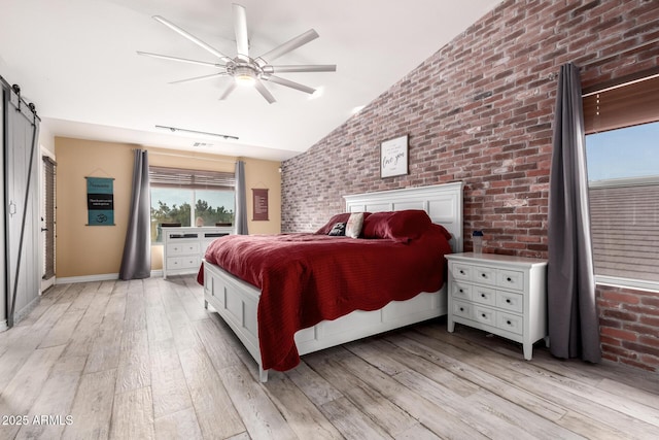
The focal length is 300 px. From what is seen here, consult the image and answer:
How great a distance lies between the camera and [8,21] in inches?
96.3

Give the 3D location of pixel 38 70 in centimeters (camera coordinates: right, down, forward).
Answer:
(-291, -149, 303)

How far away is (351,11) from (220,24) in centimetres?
117

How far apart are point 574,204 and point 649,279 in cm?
66

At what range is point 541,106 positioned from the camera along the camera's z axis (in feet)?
8.25

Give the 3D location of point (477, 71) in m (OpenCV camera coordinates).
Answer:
(1.46, -1.47, 3.00)

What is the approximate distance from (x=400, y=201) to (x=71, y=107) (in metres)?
4.22

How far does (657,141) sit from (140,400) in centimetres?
362

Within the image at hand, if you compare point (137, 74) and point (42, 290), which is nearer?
point (137, 74)

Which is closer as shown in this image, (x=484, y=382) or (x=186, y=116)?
(x=484, y=382)

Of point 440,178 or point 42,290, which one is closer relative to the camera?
point 440,178

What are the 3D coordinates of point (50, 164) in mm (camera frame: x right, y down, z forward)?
(-4198, -838, 4570)

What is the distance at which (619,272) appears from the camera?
218 centimetres

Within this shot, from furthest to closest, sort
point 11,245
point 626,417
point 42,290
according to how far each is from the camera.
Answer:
1. point 42,290
2. point 11,245
3. point 626,417

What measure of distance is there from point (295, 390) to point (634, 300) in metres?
2.32

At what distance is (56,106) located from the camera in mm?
3674

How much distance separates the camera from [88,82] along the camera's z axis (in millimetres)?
3332

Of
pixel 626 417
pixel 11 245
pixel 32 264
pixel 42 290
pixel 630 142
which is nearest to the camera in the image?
pixel 626 417

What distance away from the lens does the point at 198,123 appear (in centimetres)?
450

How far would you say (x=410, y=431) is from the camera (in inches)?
57.4

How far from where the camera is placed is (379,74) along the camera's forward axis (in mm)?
3756

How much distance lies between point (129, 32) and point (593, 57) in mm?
3787

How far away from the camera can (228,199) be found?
6359 millimetres
